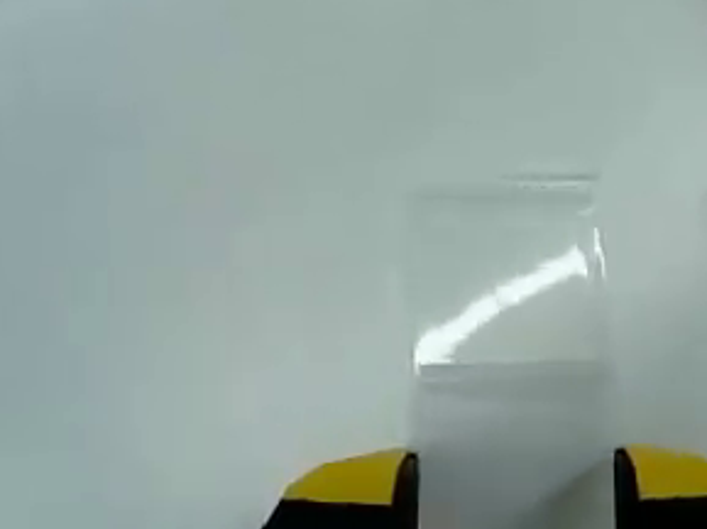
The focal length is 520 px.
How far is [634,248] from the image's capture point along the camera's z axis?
0.436ft

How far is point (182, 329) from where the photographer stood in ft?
0.493

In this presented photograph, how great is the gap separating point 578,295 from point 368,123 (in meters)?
0.082

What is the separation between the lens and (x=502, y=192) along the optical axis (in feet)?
0.473

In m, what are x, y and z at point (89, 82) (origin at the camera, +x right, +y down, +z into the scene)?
(-0.115, -0.069, 0.185)

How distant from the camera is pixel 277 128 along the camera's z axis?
0.162 m

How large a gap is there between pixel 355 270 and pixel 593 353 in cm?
7.0

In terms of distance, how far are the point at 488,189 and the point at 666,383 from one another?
0.077m

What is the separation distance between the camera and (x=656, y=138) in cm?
14.0

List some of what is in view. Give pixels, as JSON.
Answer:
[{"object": "clear divider", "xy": [505, 282]}]

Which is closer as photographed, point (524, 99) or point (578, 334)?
point (578, 334)

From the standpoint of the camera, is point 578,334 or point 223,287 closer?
point 578,334

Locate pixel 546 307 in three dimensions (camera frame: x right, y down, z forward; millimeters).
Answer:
(52, 12, 134)

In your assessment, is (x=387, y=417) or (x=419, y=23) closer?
(x=387, y=417)

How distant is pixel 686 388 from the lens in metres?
0.120

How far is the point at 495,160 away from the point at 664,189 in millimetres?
54

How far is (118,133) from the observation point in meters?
0.174

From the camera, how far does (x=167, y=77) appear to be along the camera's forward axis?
17.7 centimetres
